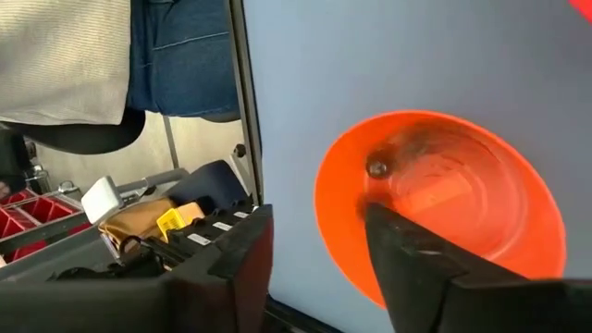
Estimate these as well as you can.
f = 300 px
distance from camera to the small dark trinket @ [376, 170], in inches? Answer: The small dark trinket @ [376, 170] sits 7.5 in from the camera.
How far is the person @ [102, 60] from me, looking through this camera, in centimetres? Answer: The person @ [102, 60] lies at roughly 48.4 cm from the camera.
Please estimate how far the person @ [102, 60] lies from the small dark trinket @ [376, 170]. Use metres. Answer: The 3D distance between the person @ [102, 60] and the small dark trinket @ [376, 170] comes to 0.497 m.
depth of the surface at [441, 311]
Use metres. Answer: In camera coordinates, the surface at [441, 311] has a depth of 0.063 m.
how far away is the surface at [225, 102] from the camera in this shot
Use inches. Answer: In this image, the depth of the surface at [225, 102] is roughly 20.8 in.
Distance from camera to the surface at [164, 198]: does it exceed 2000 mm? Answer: No.
